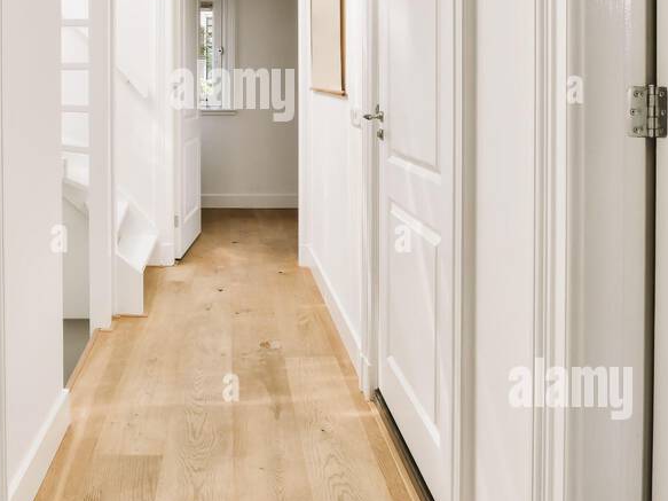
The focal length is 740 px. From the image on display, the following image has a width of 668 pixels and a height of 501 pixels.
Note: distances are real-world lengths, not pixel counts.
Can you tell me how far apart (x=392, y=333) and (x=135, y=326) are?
139 centimetres

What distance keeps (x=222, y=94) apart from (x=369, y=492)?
506cm

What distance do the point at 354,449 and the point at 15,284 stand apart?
114 cm

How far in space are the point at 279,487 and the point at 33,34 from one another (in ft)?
4.50

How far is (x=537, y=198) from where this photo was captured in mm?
1241

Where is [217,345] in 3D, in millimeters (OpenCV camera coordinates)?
(-504, 391, 3180)

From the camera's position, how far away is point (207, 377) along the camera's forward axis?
2.84 metres

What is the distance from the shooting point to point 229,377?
9.33 feet

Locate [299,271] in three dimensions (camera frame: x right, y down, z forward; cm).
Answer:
(-22, 11, 450)

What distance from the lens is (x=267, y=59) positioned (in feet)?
21.7

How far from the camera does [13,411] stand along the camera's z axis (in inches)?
68.9

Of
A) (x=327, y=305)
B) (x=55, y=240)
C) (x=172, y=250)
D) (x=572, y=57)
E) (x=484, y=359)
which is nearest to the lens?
(x=572, y=57)

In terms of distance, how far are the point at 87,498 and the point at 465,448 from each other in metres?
0.99

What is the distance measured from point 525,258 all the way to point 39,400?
1.37m

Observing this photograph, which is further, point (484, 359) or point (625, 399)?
point (484, 359)

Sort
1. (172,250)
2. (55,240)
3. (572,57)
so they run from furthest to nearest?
(172,250) → (55,240) → (572,57)

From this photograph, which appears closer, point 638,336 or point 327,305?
point 638,336

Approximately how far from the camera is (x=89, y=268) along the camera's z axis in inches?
130

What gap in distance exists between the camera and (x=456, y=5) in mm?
1598

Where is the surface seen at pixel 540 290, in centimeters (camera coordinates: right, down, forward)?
(32, 6, 126)

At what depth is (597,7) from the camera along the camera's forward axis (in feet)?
3.74

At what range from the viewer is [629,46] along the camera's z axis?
1.16 metres

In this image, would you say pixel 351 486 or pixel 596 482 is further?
pixel 351 486
